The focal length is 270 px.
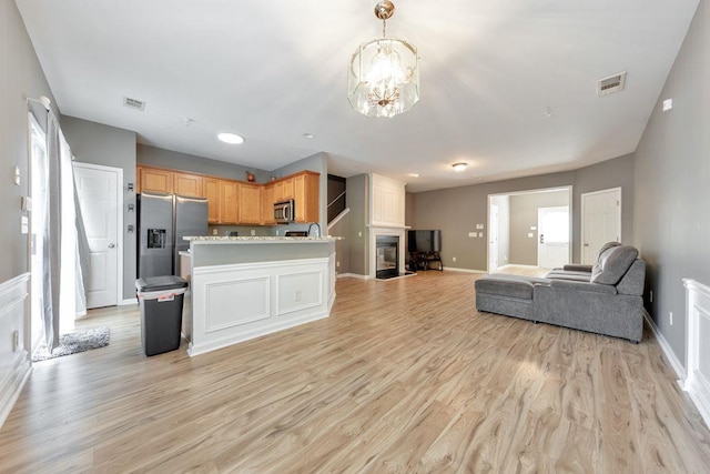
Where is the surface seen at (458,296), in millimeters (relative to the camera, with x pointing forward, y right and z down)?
(4715, 1807, 1044)

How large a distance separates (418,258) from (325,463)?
7663 mm

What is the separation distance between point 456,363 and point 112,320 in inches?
157

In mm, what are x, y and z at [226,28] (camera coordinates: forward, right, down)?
(2027, -960, -1563)

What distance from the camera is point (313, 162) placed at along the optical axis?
5.24m

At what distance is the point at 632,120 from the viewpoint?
3.54m

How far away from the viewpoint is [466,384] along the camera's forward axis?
1953 mm

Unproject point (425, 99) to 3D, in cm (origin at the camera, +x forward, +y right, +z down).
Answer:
(307, 80, -156)

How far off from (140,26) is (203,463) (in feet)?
9.44

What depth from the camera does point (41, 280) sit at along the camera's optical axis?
93.7 inches

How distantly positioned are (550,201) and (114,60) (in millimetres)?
10563

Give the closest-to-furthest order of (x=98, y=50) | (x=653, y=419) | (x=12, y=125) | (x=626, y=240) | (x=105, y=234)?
(x=653, y=419), (x=12, y=125), (x=98, y=50), (x=105, y=234), (x=626, y=240)

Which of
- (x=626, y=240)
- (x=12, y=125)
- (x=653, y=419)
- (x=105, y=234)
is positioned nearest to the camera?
(x=653, y=419)

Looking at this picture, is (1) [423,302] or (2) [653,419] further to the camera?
(1) [423,302]

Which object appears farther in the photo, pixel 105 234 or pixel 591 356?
pixel 105 234

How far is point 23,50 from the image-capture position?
6.79 feet

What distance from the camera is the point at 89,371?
2.13 meters

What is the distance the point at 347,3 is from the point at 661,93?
3.39m

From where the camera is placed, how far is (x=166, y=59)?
94.0 inches

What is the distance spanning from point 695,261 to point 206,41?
13.0 ft

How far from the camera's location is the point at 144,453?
4.40ft

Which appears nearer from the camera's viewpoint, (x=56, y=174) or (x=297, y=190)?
(x=56, y=174)

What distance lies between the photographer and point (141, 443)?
4.61 feet
